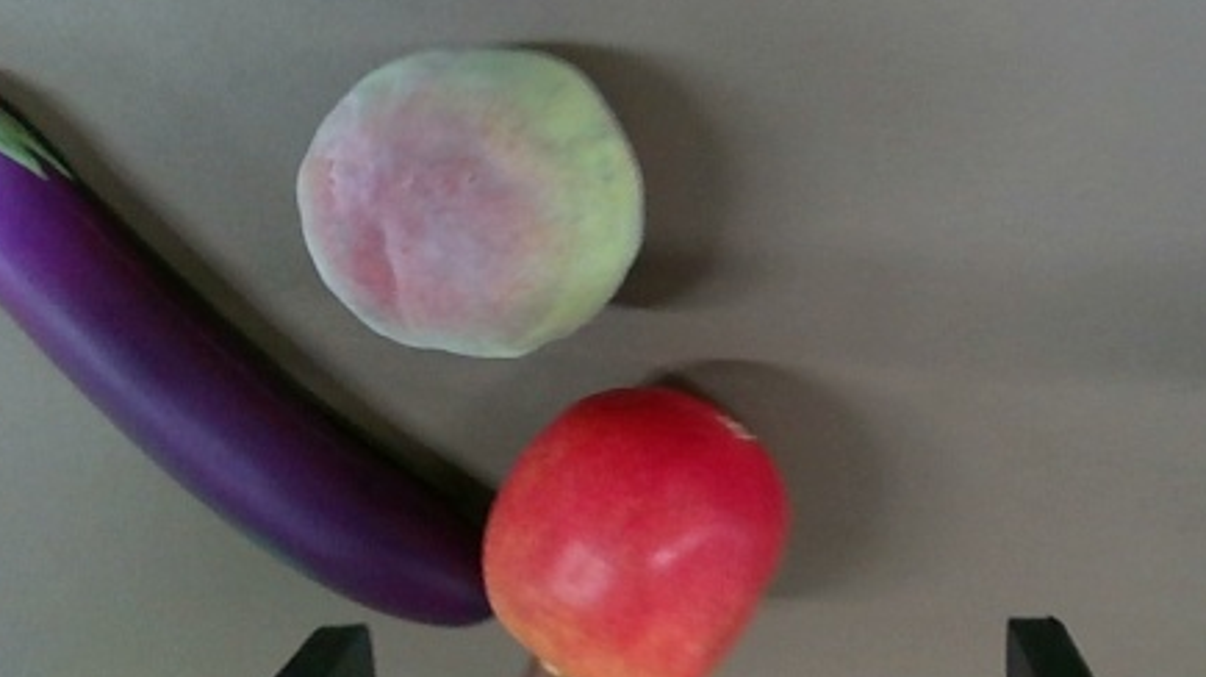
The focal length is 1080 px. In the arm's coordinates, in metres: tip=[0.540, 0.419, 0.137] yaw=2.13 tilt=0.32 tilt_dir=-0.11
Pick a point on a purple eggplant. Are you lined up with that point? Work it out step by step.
Purple eggplant: pixel (176, 387)
Spot straight below the gripper: (818, 296)
Gap right in the image: about -0.178 m
Gap up in the image: about -0.026 m
Image right, in the arm's axes = (cos(yaw), sin(yaw)) = (cos(2.13), sin(2.13)) = (-0.531, 0.848)
Image up, in the arm's axes = (-sin(yaw), cos(yaw)) = (-0.848, -0.531)
Move = gap right * image right + gap up * image up = -0.178 * (-0.531, 0.848) + (-0.026) * (-0.848, -0.531) = (0.117, -0.137) m
New position = tip + move = (0.540, 0.419) + (0.117, -0.137) = (0.657, 0.282) m
Distance to move = sqrt(0.117^2 + (-0.137)^2) = 0.180 m
Lined up (within 0.02 m)? 0.180 >= 0.02, so no
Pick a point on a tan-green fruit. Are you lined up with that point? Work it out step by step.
Tan-green fruit: pixel (469, 201)
Spot straight below the gripper: (818, 296)
Gap right in the image: about -0.066 m
Gap up in the image: about 0.044 m
Image right, in the arm's axes = (cos(yaw), sin(yaw)) = (cos(2.13), sin(2.13)) = (-0.531, 0.848)
Image up, in the arm's axes = (-sin(yaw), cos(yaw)) = (-0.848, -0.531)
Move = gap right * image right + gap up * image up = -0.066 * (-0.531, 0.848) + 0.044 * (-0.848, -0.531) = (-0.002, -0.079) m
New position = tip + move = (0.540, 0.419) + (-0.002, -0.079) = (0.538, 0.340) m
Distance to move = sqrt((-0.002)^2 + (-0.079)^2) = 0.079 m
Lined up (within 0.02 m)? 0.079 >= 0.02, so no
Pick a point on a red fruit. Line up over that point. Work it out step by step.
Red fruit: pixel (639, 539)
Spot straight below the gripper: (818, 296)
Gap right in the image: about -0.033 m
Gap up in the image: about -0.037 m
Image right, in the arm's axes = (cos(yaw), sin(yaw)) = (cos(2.13), sin(2.13)) = (-0.531, 0.848)
Image up, in the arm's axes = (-sin(yaw), cos(yaw)) = (-0.848, -0.531)
Move = gap right * image right + gap up * image up = -0.033 * (-0.531, 0.848) + (-0.037) * (-0.848, -0.531) = (0.049, -0.008) m
New position = tip + move = (0.540, 0.419) + (0.049, -0.008) = (0.589, 0.411) m
Distance to move = sqrt(0.049^2 + (-0.008)^2) = 0.050 m
Lined up before the move (within 0.02 m)? 0.050 >= 0.02, so no
